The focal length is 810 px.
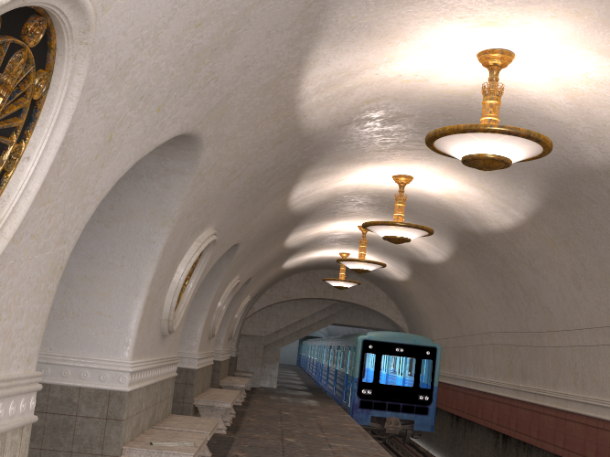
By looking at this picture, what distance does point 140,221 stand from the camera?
262 inches

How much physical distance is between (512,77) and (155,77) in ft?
12.9

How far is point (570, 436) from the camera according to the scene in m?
11.5

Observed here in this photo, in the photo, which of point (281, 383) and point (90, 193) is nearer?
point (90, 193)

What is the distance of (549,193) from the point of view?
9603 millimetres

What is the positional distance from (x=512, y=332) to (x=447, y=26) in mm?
9452

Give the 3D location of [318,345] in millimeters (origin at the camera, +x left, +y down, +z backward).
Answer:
(-660, 5656, -38772)

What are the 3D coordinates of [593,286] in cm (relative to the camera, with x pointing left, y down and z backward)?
(-370, 75, -1034)

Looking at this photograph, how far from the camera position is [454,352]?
1946cm

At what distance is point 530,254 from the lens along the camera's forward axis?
1181 cm

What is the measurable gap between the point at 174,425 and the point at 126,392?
2105 millimetres

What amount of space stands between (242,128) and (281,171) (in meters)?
2.71

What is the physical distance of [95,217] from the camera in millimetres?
6667

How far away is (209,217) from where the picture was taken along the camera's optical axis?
8.07m

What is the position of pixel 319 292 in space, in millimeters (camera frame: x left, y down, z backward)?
(-463, 2010, -25526)

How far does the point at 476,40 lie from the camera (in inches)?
250

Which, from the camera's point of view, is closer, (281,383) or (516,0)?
(516,0)

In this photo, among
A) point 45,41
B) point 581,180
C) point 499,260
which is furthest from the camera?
point 499,260

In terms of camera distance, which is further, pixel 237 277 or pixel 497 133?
pixel 237 277

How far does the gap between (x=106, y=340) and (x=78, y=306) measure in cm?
37

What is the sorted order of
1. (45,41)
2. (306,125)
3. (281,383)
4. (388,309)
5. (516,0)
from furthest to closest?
(281,383), (388,309), (306,125), (516,0), (45,41)

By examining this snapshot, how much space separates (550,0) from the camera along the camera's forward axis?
5.58 m

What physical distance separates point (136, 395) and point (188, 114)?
3264 mm
